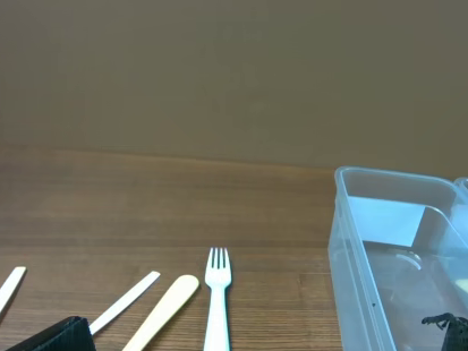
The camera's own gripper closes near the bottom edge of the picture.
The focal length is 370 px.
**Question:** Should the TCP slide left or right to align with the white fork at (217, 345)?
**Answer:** Left

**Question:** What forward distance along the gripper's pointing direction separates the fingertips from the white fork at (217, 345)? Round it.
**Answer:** About 0.14 meters

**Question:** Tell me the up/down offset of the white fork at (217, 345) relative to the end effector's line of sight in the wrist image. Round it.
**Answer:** 0.16 meters down

